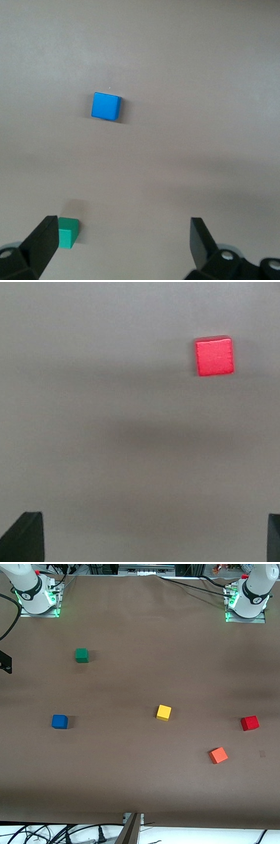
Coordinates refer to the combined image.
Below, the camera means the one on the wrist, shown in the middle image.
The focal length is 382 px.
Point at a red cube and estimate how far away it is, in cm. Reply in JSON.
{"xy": [214, 356], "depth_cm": 52.0}
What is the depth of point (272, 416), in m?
0.567
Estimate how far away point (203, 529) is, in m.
0.603
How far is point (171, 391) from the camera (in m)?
0.561
